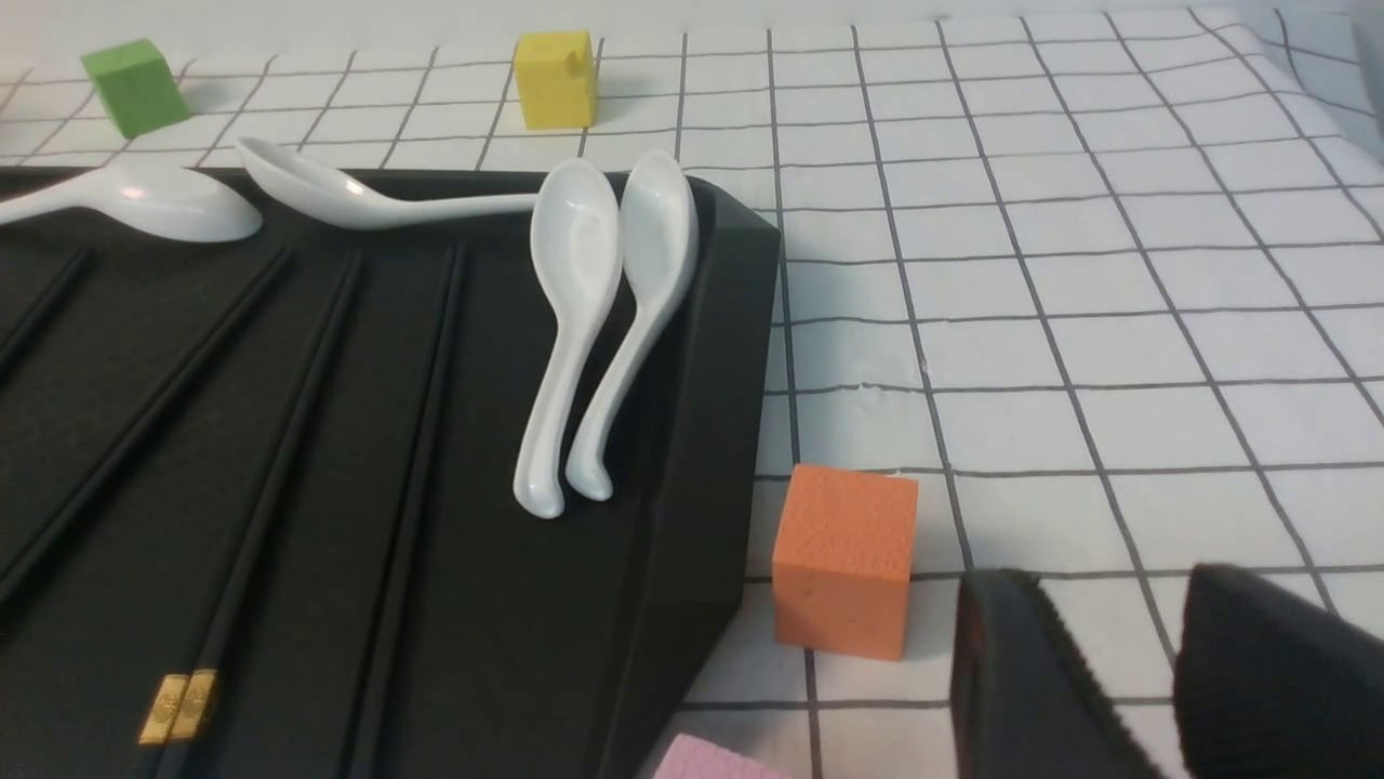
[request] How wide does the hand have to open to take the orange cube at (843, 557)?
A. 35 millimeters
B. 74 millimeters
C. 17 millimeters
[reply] A
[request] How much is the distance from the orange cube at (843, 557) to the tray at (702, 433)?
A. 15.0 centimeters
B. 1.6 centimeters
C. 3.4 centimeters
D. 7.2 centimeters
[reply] D
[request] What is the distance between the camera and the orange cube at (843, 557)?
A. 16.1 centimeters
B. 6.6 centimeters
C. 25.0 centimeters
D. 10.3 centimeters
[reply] C
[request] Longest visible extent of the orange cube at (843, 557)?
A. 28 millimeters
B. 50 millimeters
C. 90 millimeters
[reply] B
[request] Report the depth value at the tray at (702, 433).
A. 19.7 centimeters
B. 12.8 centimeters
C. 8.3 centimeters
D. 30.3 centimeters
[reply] D
